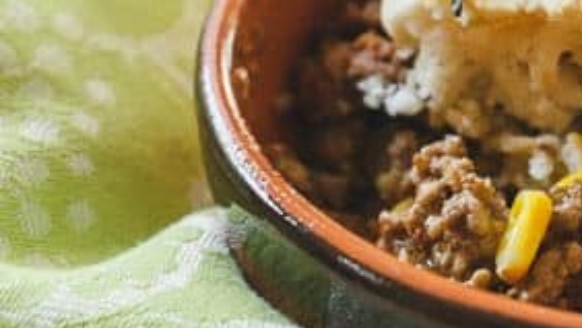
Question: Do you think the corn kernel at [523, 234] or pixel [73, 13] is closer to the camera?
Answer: The corn kernel at [523, 234].

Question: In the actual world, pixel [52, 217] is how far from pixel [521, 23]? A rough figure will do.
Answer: 3 inches.

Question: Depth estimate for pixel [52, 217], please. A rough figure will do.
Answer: 17 inches.

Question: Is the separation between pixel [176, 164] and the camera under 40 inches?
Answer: Yes.

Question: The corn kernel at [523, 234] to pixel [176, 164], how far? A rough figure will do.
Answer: 3 inches.

